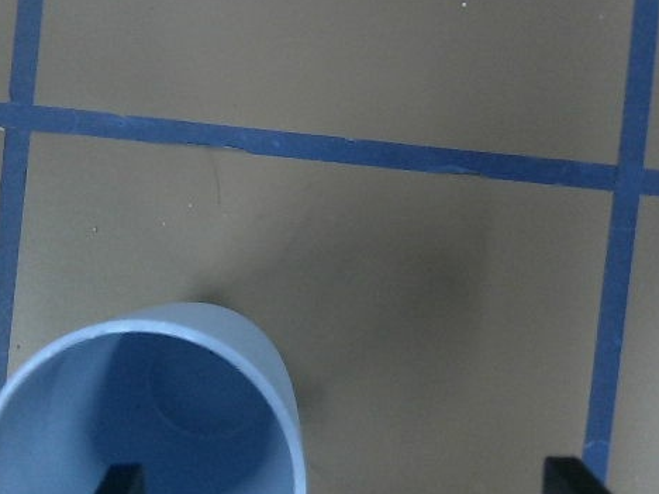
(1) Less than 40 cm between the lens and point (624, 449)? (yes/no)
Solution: Yes
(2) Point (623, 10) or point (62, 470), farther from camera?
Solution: In terms of distance to the camera, between point (623, 10) and point (62, 470) the larger belongs to point (623, 10).
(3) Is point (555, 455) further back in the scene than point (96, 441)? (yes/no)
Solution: Yes
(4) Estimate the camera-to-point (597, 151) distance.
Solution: The estimated depth of point (597, 151) from the camera is 25.4 cm.
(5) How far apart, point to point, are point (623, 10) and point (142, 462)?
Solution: The actual distance between point (623, 10) and point (142, 462) is close to 24.3 cm.
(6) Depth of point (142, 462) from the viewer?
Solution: The depth of point (142, 462) is 22.9 cm.
